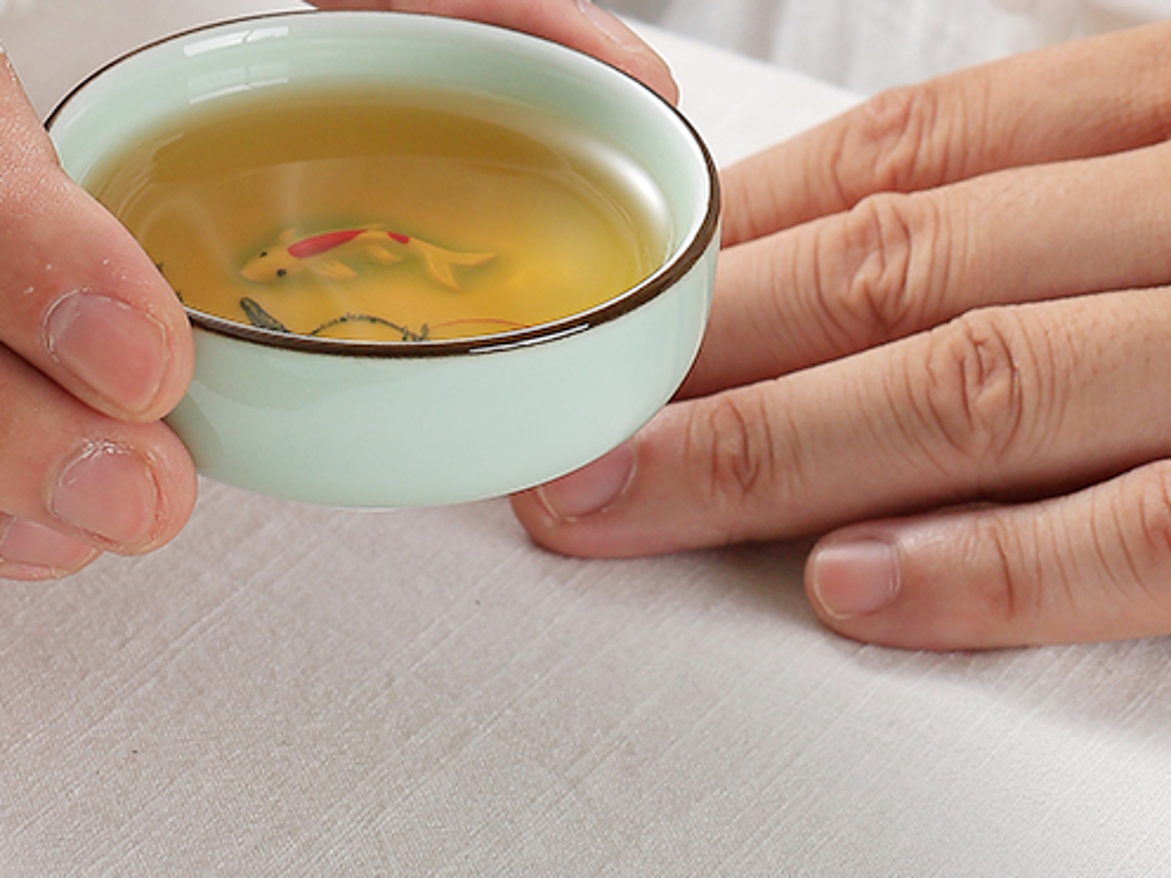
Ignore everything else; how wide is the celadon glazed cup at (421, 385)?

6.9 centimeters

How long is the cup rim?

6.8 centimeters

